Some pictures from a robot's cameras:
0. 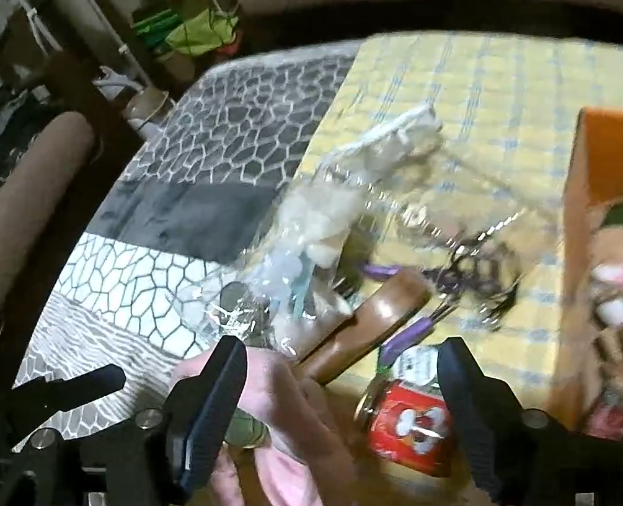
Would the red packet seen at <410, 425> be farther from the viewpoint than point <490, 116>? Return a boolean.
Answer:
false
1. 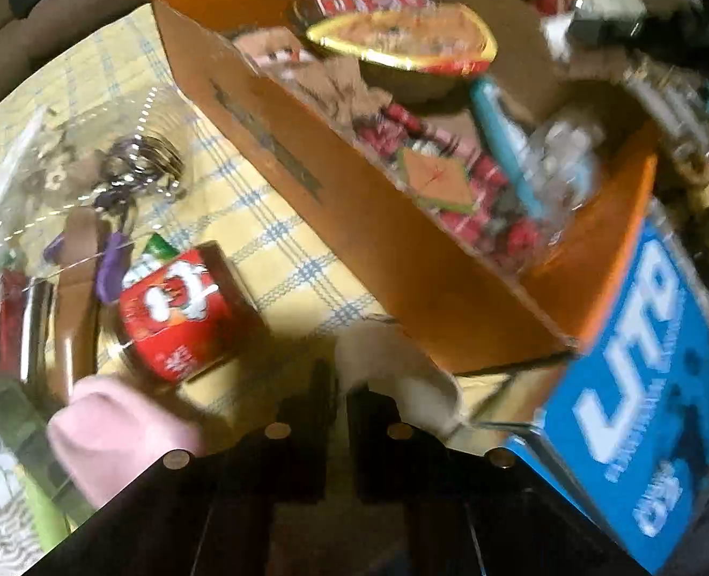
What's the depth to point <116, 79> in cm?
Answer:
About 21 centimetres from the camera.
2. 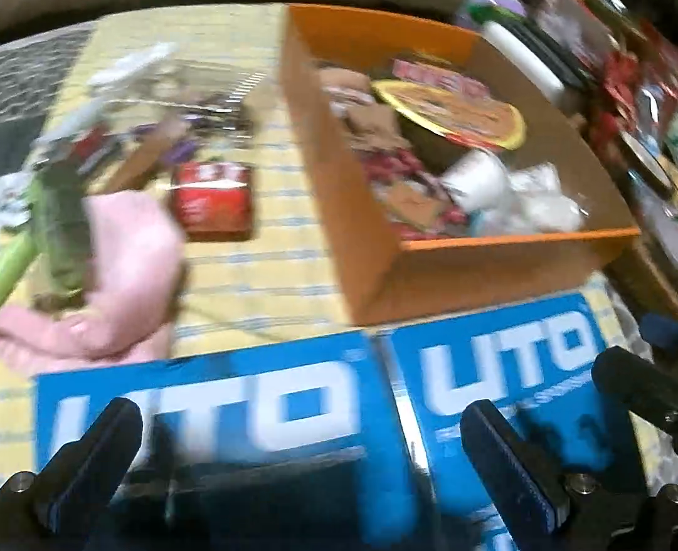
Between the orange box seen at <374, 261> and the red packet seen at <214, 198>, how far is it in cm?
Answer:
They're about 11 centimetres apart.
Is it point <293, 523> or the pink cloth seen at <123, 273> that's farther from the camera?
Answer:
The farther one is the pink cloth seen at <123, 273>.
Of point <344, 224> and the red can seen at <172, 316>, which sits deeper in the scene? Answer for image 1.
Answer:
Point <344, 224>, by depth.
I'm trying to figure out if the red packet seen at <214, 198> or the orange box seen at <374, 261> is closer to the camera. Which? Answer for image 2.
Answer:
The orange box is closest.
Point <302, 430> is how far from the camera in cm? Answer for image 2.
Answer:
16 centimetres from the camera.
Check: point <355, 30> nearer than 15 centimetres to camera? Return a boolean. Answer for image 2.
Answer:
false
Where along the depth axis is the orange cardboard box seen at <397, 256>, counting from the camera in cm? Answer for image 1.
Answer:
Maybe 12 centimetres.
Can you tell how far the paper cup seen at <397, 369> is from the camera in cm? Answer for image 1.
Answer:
15 centimetres from the camera.
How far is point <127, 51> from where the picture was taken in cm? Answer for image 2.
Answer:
Roughly 38 centimetres.
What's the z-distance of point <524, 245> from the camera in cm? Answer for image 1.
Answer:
It's roughly 14 centimetres from the lens.
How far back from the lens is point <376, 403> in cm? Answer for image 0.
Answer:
Roughly 20 centimetres from the viewpoint.
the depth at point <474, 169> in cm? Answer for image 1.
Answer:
About 18 centimetres.
